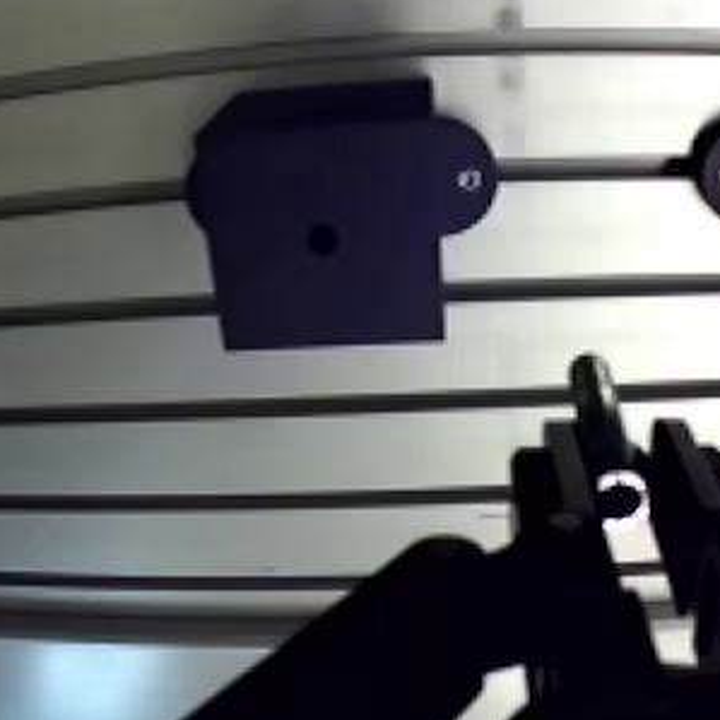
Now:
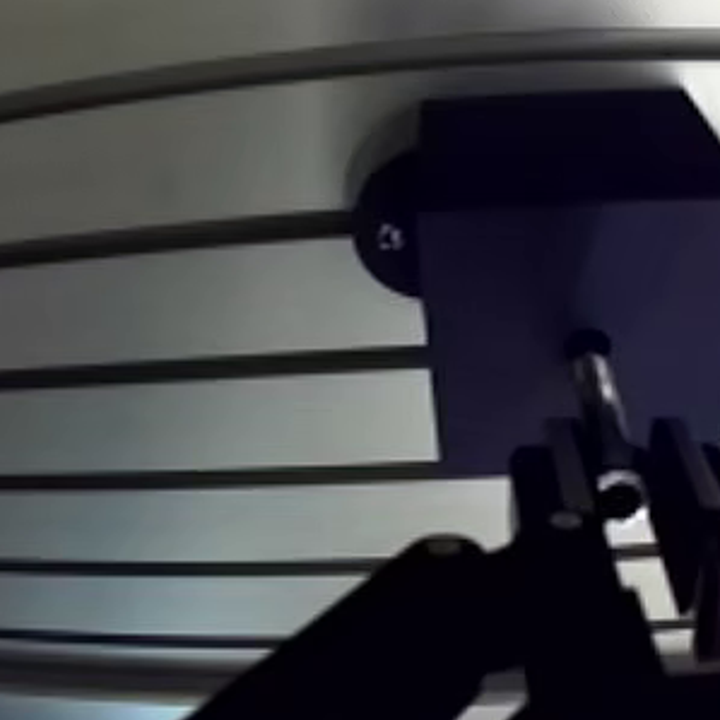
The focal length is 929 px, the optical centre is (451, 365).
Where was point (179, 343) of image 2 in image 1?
[64, 290]
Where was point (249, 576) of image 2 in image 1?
[118, 511]
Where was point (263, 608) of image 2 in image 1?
[130, 544]
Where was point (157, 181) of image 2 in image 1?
[52, 156]
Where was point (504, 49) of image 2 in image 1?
[298, 54]
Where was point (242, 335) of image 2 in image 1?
[110, 283]
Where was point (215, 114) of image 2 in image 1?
[94, 104]
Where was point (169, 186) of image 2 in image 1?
[60, 160]
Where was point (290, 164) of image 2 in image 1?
[145, 143]
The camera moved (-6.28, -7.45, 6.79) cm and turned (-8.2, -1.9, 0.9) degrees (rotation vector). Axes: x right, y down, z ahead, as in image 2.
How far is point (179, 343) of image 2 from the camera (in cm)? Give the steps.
Same point in image 1: (64, 290)
Lens distortion: too large to triangulate
Depth by eye ~ 29.7 cm
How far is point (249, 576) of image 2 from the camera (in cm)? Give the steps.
Same point in image 1: (118, 511)
Lens distortion: too large to triangulate
Depth by eye ~ 36.5 cm
